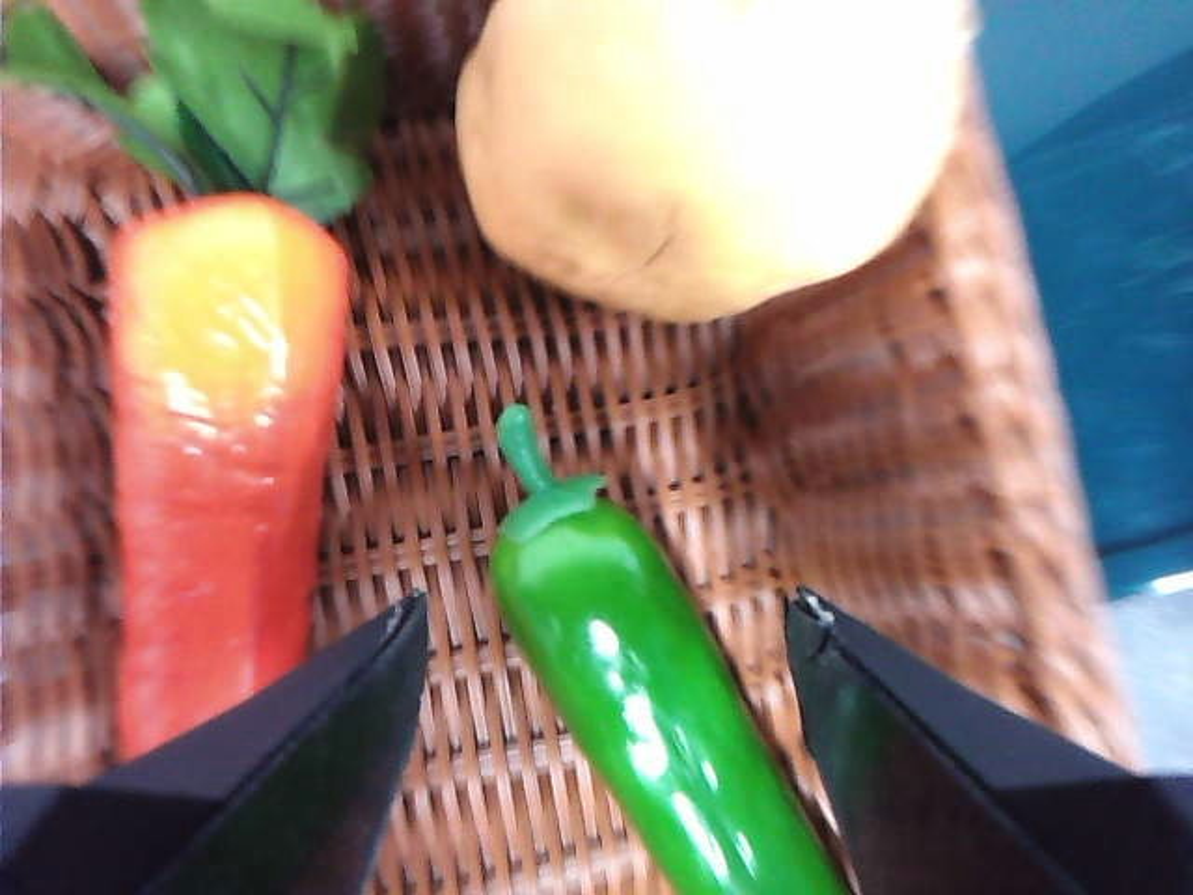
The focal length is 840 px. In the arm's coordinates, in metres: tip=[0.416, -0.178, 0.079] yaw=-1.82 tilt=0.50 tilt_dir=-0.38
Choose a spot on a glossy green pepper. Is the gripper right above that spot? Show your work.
Glossy green pepper: pixel (644, 690)
Going straight down, the gripper lands at: (607, 638)
Offset right in the image ~ 0.007 m
Offset up in the image ~ -0.010 m
Image right, in the arm's axes = (cos(yaw), sin(yaw)) = (cos(-1.82), sin(-1.82)) = (-0.247, -0.969)
Image up, in the arm's axes = (-sin(yaw), cos(yaw)) = (0.969, -0.247)
Move = offset right * image right + offset up * image up = 0.007 * (-0.247, -0.969) + (-0.010) * (0.969, -0.247) = (-0.011, -0.004) m
New position = tip + move = (0.416, -0.178) + (-0.011, -0.004) = (0.405, -0.182) m
Length of the move = sqrt((-0.011)**2 + (-0.004)**2) = 0.012 m
Lined up (within 0.02 m)? 0.012 < 0.02, so yes
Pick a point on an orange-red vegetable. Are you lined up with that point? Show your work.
Orange-red vegetable: pixel (215, 448)
Going straight down, the gripper lands at: (607, 638)
Offset right in the image ~ -0.066 m
Offset up in the image ~ 0.033 m
Image right, in the arm's axes = (cos(yaw), sin(yaw)) = (cos(-1.82), sin(-1.82)) = (-0.247, -0.969)
Image up, in the arm's axes = (-sin(yaw), cos(yaw)) = (0.969, -0.247)
Move = offset right * image right + offset up * image up = -0.066 * (-0.247, -0.969) + 0.033 * (0.969, -0.247) = (0.048, 0.056) m
New position = tip + move = (0.416, -0.178) + (0.048, 0.056) = (0.464, -0.122) m
Length of the move = sqrt(0.048**2 + 0.056**2) = 0.074 m
Lined up (within 0.02 m)? 0.074 >= 0.02, so no
